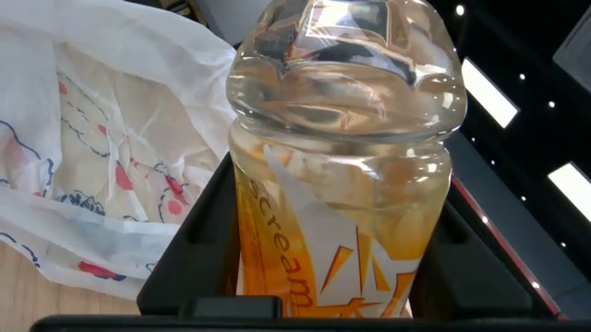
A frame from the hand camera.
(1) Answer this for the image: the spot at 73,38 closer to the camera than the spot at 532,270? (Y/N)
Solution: Y
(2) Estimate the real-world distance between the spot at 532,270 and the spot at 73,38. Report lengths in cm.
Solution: Taking depth into account, the spot at 532,270 and the spot at 73,38 are 234.3 cm apart.
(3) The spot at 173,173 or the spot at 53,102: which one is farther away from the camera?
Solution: For the spot at 173,173 versus the spot at 53,102, the deeper object is the spot at 173,173.
